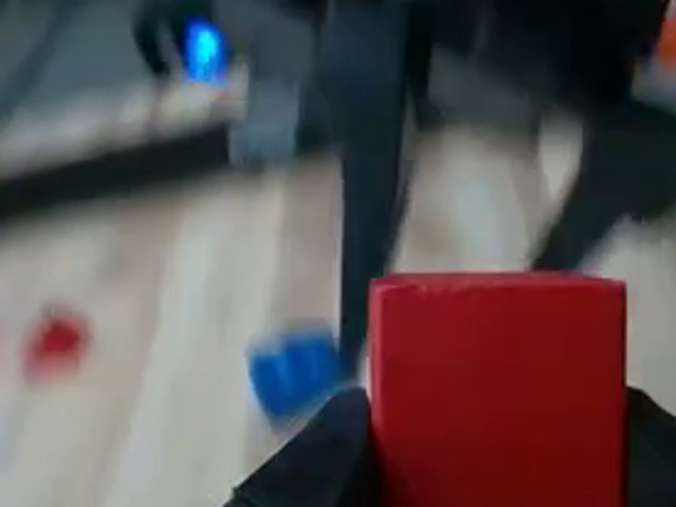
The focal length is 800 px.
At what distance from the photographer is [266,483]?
3.04 inches

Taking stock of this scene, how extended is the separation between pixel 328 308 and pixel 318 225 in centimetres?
8.4

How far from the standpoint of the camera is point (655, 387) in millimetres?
336

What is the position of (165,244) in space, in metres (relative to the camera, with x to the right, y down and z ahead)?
(-0.115, -0.005, 0.553)

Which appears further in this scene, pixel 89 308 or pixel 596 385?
pixel 89 308

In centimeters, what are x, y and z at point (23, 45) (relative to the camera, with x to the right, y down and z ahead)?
(-155.2, -102.9, 417.3)

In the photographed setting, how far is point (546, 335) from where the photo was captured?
87mm

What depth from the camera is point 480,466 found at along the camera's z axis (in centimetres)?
8.7

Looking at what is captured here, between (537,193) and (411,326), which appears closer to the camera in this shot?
(411,326)

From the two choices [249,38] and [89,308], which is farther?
[89,308]

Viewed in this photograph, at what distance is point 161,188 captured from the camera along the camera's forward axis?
24.25 inches

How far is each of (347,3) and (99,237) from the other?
16.90 inches

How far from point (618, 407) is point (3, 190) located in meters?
0.653

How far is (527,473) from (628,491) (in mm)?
12

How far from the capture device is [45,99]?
3.456m

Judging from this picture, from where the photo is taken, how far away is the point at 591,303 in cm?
8.7

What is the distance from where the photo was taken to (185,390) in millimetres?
433

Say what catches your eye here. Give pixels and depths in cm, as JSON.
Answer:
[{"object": "red block", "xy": [497, 488], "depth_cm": 8.7}]
